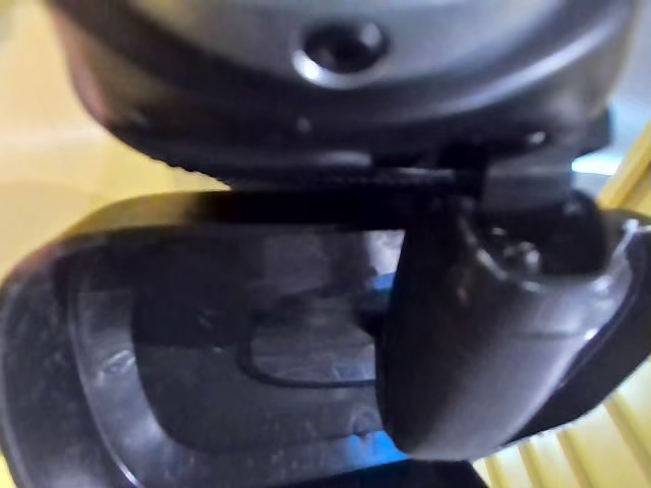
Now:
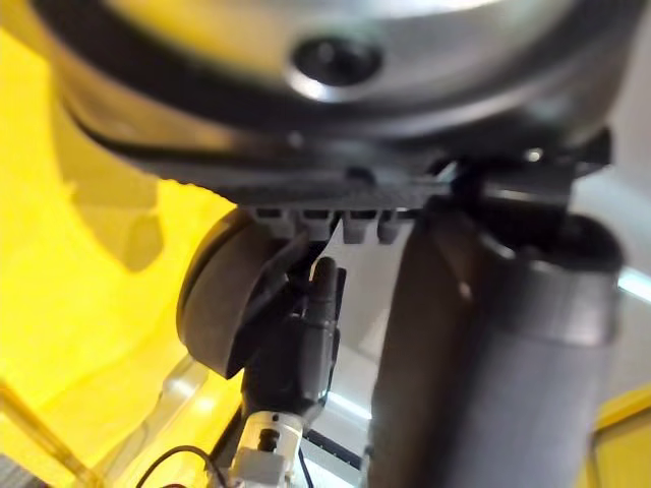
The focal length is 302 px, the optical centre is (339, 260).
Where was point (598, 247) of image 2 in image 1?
on the gripper
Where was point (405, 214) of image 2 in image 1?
on the gripper
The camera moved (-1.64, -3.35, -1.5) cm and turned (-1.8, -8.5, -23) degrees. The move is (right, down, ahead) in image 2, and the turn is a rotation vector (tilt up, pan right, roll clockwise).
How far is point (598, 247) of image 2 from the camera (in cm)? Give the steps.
In image 1: it moves with the camera, so can't triangulate
Depth by eye ≈ 4.5 cm
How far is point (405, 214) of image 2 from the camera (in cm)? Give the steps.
In image 1: it moves with the camera, so can't triangulate
Depth by eye ≈ 9.7 cm
